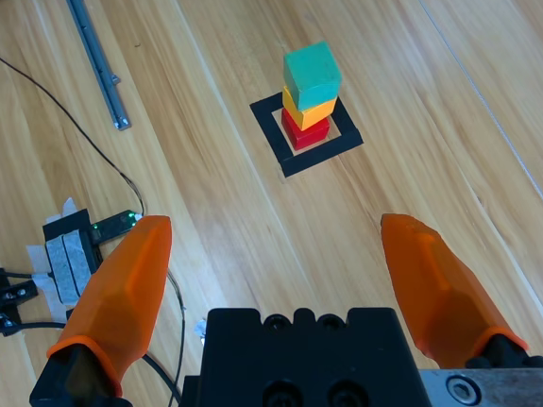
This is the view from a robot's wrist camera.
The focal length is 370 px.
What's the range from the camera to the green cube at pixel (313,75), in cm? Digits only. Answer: 32.8
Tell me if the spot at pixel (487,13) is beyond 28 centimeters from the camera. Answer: Yes.
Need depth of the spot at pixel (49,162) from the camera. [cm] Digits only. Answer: 44.1
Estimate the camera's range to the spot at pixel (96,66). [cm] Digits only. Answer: 44.9
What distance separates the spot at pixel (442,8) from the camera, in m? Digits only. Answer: 0.476
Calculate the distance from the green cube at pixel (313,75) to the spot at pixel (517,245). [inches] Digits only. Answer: 11.9
